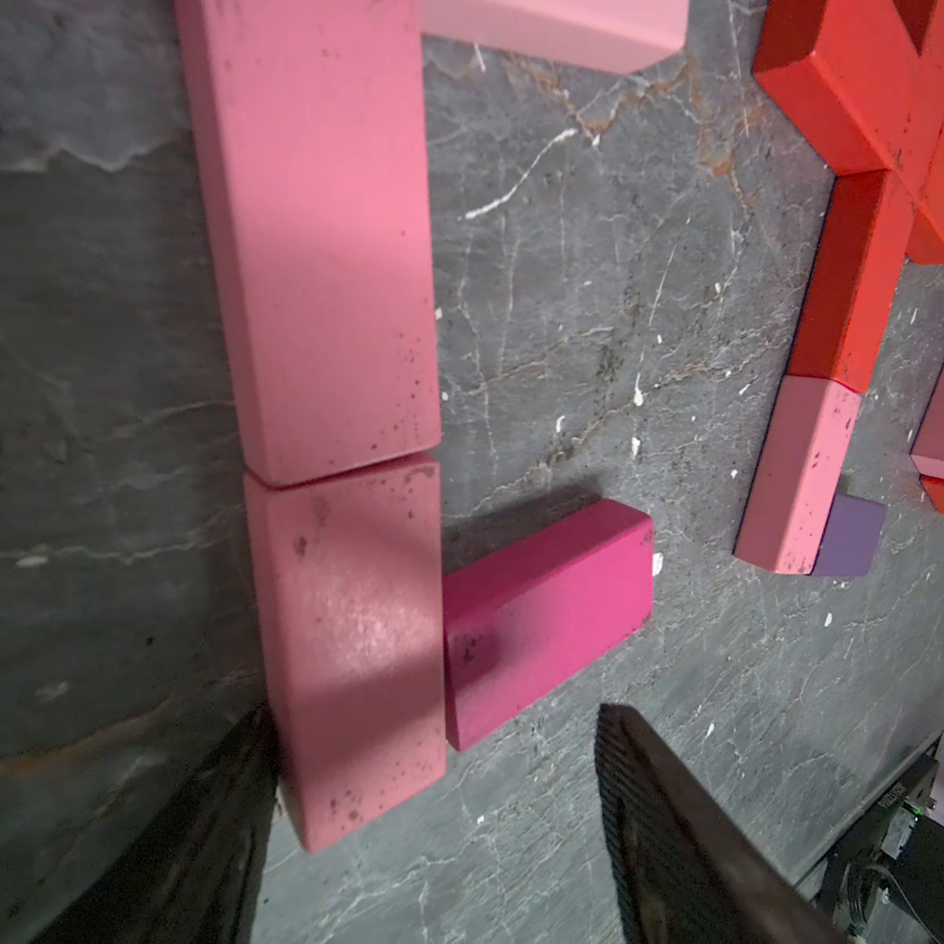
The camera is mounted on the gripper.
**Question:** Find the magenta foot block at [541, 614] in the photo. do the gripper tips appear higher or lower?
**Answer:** Lower

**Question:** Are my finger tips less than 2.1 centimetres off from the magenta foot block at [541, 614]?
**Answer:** No

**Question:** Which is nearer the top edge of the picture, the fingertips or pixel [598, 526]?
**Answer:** Pixel [598, 526]

